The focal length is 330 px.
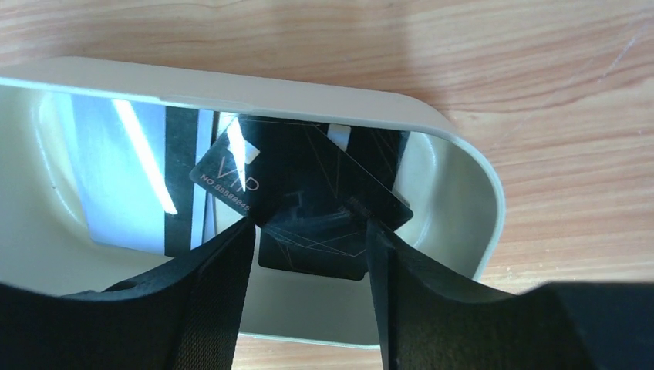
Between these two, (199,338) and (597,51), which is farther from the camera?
(597,51)

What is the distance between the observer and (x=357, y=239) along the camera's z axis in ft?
0.503

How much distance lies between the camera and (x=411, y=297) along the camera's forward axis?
0.076 m

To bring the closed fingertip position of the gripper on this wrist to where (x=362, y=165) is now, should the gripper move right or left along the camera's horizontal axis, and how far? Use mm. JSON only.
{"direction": "right", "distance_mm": 22}

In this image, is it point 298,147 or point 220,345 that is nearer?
point 220,345

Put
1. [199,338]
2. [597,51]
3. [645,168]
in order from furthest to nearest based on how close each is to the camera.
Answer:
[645,168], [597,51], [199,338]

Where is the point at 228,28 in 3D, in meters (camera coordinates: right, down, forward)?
(-0.035, -0.057, 0.121)

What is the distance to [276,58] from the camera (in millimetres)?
126

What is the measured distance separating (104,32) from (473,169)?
0.144 metres

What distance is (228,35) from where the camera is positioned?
0.122 metres

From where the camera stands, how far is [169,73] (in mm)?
114

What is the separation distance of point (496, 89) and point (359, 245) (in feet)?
0.286

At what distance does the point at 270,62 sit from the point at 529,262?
0.530 feet

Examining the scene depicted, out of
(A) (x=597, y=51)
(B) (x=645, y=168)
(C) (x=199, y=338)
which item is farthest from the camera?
(B) (x=645, y=168)

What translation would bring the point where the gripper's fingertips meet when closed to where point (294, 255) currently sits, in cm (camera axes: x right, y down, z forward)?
(-0.8, 1.5, 1.1)

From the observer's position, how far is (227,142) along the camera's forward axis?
131 millimetres

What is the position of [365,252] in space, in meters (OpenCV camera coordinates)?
(0.020, 0.033, 0.157)

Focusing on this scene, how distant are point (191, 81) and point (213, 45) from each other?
0.081 feet

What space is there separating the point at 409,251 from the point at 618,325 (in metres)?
0.072

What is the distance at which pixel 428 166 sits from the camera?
0.139m

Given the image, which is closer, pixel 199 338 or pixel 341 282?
pixel 199 338

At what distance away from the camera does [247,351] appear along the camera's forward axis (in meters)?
0.217

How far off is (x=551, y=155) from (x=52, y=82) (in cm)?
18.0

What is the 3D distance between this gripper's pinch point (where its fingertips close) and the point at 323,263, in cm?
2.4

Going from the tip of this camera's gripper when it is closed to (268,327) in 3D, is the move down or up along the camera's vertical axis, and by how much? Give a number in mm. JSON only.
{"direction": "down", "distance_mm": 42}

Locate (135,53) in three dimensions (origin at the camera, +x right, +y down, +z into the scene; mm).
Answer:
(-72, -50, 126)

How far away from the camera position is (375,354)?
0.703 feet
